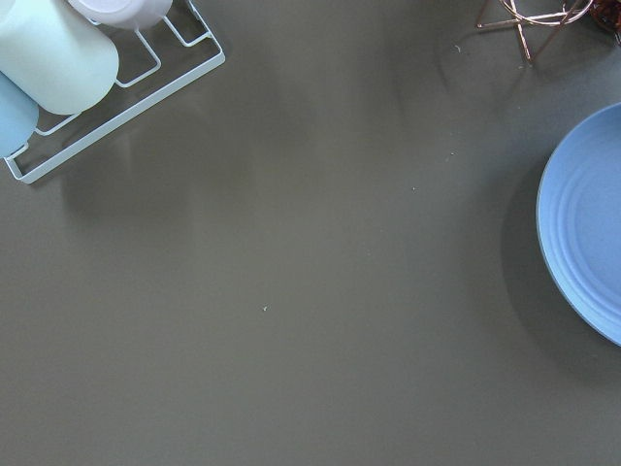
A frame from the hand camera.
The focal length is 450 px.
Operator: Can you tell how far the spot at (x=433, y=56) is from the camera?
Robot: The z-distance from the camera to the spot at (x=433, y=56) is 43.2 centimetres.
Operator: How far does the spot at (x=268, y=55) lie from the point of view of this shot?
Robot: In camera coordinates, the spot at (x=268, y=55) has a depth of 44.1 centimetres.
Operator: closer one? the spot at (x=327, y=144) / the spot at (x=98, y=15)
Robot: Weighing the spot at (x=327, y=144) against the spot at (x=98, y=15) for camera distance, the nearer is the spot at (x=98, y=15).
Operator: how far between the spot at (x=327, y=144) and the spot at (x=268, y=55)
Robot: The estimated distance from the spot at (x=268, y=55) to the spot at (x=327, y=144) is 10.8 centimetres.
